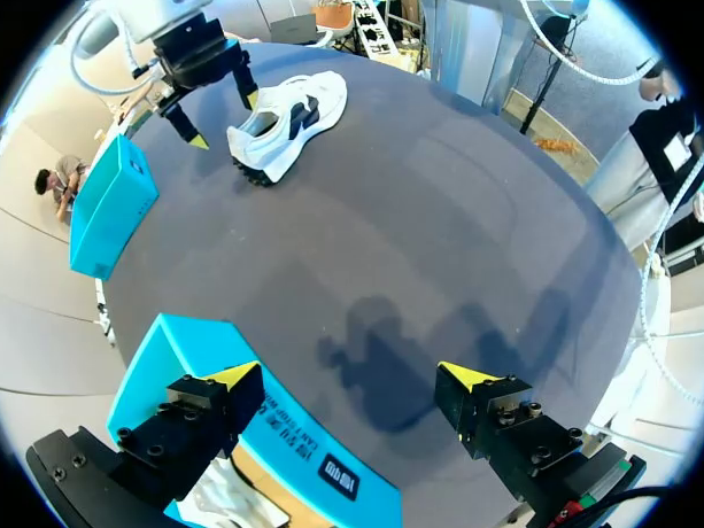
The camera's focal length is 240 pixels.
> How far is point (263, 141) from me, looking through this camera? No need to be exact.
32 cm
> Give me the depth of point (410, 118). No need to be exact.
40 cm
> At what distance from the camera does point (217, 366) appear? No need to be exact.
22 cm
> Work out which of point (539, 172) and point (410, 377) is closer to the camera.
point (410, 377)
